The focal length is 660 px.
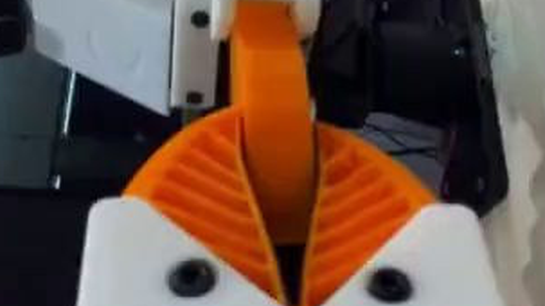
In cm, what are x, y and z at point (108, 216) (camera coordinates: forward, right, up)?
(13.4, -3.3, -1.3)

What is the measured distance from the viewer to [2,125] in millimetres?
3165

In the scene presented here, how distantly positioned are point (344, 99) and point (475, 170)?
94 mm

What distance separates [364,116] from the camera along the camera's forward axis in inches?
15.84

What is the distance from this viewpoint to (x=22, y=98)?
3.207 meters

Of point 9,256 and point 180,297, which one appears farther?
point 9,256

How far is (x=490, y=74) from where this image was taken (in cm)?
41.3

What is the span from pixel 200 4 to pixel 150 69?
60 mm

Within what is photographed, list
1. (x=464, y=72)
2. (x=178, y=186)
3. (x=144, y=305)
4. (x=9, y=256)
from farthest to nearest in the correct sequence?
(x=9, y=256) → (x=464, y=72) → (x=178, y=186) → (x=144, y=305)

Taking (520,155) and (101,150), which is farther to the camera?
(101,150)

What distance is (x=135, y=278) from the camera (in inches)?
4.77

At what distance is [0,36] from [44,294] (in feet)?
5.243

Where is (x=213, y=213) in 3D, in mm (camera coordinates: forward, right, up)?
(141, -13, -13)

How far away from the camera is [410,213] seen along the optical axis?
0.142m

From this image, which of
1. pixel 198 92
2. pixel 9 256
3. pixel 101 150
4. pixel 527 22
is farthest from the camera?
pixel 101 150

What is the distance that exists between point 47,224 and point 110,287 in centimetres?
183.7

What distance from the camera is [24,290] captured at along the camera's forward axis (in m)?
1.792

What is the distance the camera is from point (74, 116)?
3.498 metres

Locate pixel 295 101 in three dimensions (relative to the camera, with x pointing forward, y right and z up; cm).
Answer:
(16.4, 0.6, 1.3)

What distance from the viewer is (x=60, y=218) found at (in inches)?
73.15

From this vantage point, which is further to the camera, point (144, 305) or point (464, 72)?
point (464, 72)

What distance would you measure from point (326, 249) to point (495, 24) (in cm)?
32.5

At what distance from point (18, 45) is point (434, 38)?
0.836ft
